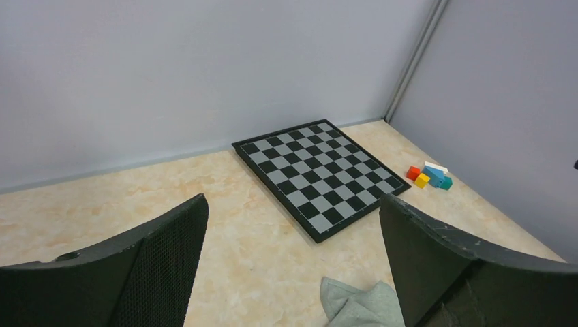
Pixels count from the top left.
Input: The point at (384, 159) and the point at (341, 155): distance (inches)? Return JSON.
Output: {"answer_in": 5.8}
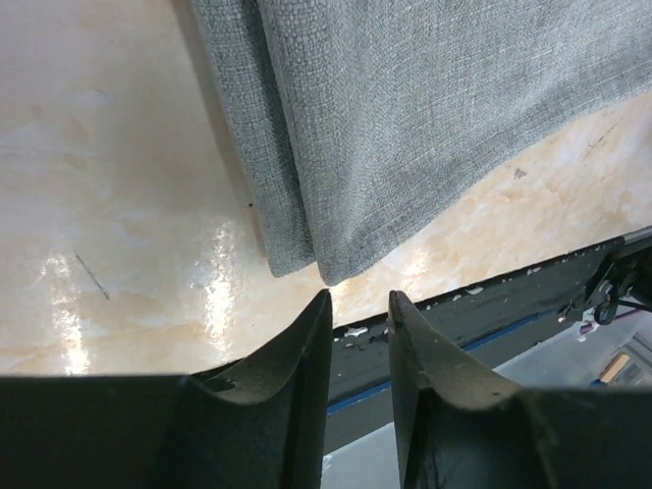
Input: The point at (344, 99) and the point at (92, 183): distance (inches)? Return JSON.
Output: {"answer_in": 2.6}
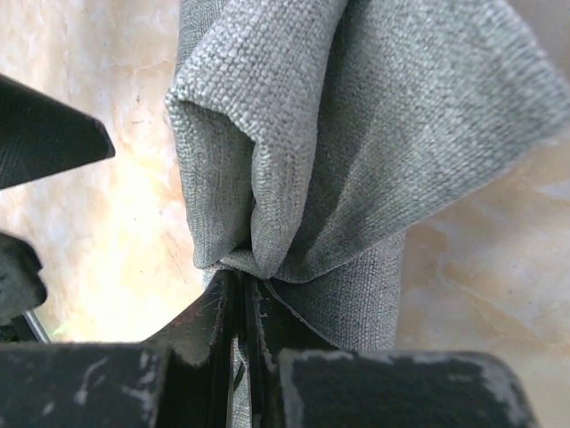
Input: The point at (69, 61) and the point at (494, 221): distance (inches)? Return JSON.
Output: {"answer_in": 9.1}
